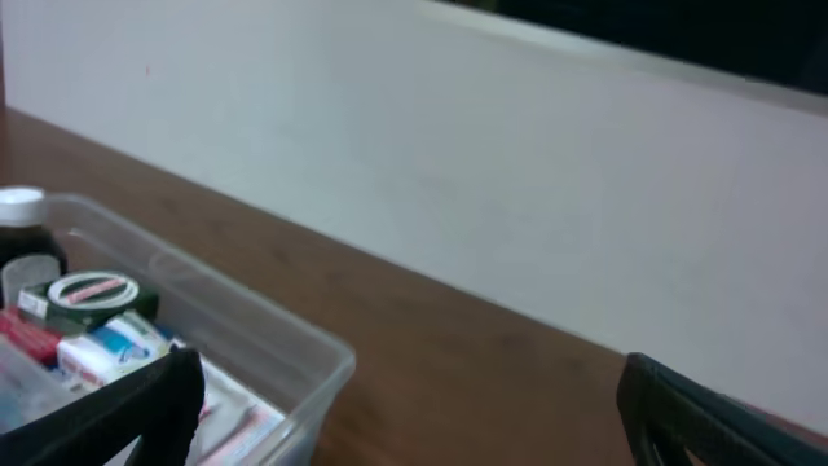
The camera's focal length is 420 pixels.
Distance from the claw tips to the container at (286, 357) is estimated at 0.243 meters.
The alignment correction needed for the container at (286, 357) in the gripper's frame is 0.093 meters to the left and 0.144 meters down.
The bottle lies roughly 0.369 meters from the fingertips.
